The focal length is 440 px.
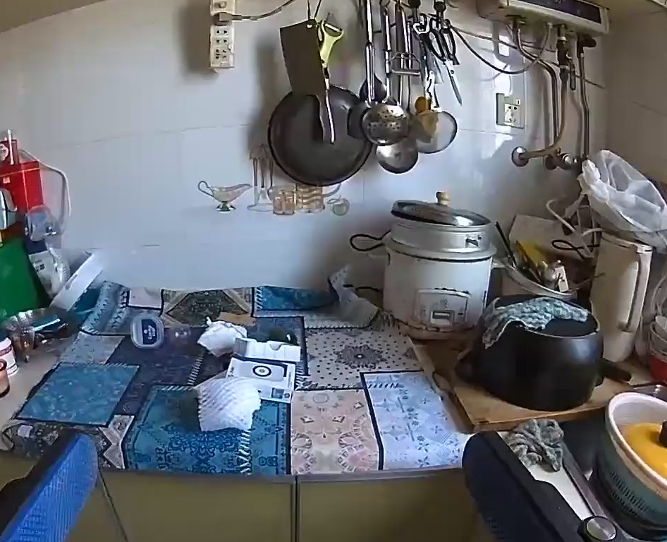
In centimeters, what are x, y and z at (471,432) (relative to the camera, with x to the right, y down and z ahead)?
(22.0, 24.3, 61.9)

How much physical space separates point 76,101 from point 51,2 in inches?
11.12

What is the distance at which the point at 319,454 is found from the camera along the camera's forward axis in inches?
22.69

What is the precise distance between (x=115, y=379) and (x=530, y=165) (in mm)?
1106

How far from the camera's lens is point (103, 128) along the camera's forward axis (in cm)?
93.7

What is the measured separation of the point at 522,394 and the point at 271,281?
667 millimetres

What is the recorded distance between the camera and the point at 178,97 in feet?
3.078

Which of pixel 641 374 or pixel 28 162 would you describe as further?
pixel 28 162

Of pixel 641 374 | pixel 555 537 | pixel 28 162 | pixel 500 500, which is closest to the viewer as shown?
pixel 555 537

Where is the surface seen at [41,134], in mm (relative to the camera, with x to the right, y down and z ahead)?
(-745, -383, 917)

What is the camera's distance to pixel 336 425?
64.2 centimetres

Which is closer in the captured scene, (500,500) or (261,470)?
(500,500)

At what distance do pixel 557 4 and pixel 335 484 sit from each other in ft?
3.728

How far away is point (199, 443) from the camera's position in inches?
22.85

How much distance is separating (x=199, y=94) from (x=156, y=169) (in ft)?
0.690

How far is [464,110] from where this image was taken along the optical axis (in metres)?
1.002

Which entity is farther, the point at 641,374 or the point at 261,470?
the point at 641,374

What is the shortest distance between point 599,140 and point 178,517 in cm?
135.4

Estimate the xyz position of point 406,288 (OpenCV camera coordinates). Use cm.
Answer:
(15.2, 3.6, 89.5)

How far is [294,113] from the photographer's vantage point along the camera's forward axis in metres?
0.902

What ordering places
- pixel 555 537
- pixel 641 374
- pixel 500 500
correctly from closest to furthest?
pixel 555 537 < pixel 500 500 < pixel 641 374

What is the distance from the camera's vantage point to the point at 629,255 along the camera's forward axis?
29.13 inches

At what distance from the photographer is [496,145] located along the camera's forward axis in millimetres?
1035
